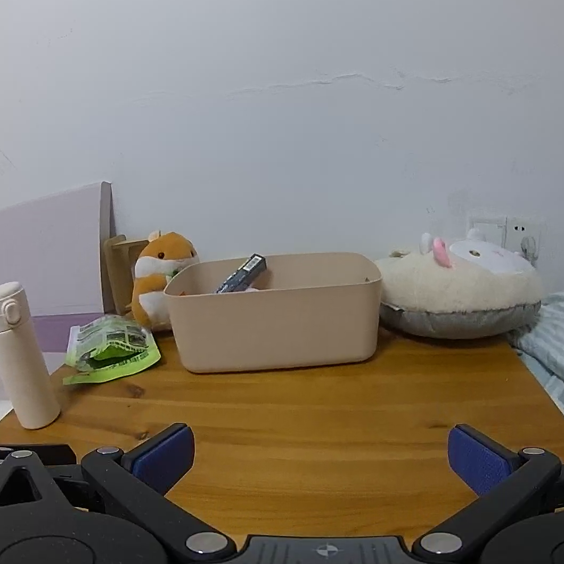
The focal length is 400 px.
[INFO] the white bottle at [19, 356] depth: 37.6 cm
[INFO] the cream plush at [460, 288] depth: 52.4 cm
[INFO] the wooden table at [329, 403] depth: 46.0 cm
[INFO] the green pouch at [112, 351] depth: 56.3 cm
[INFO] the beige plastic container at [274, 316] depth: 49.5 cm
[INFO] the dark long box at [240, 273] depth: 62.9 cm
